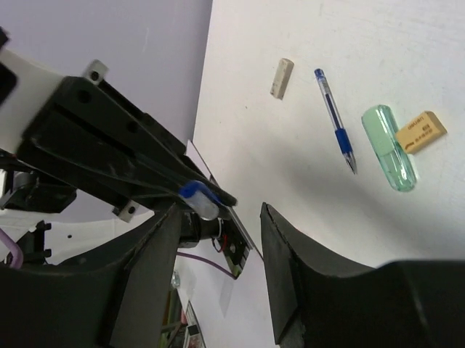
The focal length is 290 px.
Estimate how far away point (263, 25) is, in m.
0.457
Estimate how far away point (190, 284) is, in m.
0.946
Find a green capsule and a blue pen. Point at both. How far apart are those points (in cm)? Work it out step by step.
Green capsule: at (388, 148), depth ≈ 26.4 cm
Blue pen: at (334, 119), depth ≈ 33.1 cm
Difference in the image plane ≈ 4.8 cm
Depth difference = 33.1 - 26.4 = 6.7 cm
Straight-line distance = sqrt(difference in the image plane^2 + depth difference^2) = sqrt(4.8^2 + 6.7^2) = 8.2 cm
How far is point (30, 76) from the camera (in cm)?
16.6
